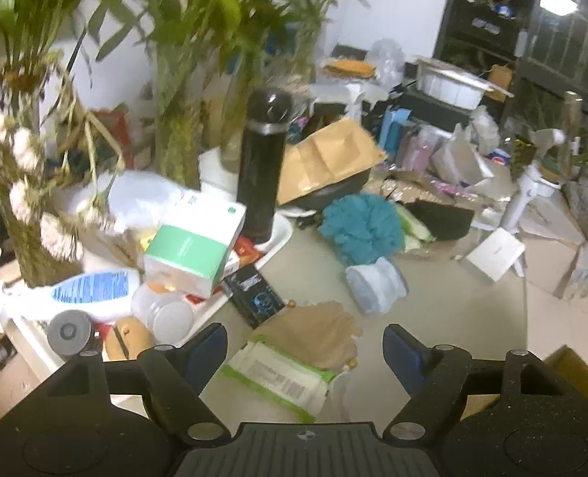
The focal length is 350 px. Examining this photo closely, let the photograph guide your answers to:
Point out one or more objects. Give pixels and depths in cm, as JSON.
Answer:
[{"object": "table", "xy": [442, 313], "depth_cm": 46.8}, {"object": "tan drawstring pouch", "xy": [317, 328], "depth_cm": 39.8}, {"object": "green-edged wipes pack", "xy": [278, 375], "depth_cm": 33.2}]

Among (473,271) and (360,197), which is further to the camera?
(473,271)

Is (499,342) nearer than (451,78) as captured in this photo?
Yes

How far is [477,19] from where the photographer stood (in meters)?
1.00

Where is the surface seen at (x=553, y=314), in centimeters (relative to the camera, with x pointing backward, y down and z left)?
(-109.5, 30.7, -107.3)

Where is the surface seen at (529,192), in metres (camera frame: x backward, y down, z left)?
(-0.557, -0.095, -0.464)

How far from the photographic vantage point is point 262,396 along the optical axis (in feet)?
1.09

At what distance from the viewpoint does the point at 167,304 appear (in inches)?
12.92

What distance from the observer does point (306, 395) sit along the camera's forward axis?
31.9 cm

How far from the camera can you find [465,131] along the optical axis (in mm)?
912

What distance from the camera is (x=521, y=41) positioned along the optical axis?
3.090 ft

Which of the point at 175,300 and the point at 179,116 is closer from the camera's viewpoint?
the point at 175,300

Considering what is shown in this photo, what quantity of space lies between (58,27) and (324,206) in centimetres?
48.4

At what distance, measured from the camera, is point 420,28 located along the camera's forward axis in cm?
115.0

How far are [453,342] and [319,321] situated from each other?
19.9cm

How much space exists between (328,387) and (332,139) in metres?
0.42

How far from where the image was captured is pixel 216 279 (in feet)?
1.26

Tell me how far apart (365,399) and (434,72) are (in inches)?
33.21
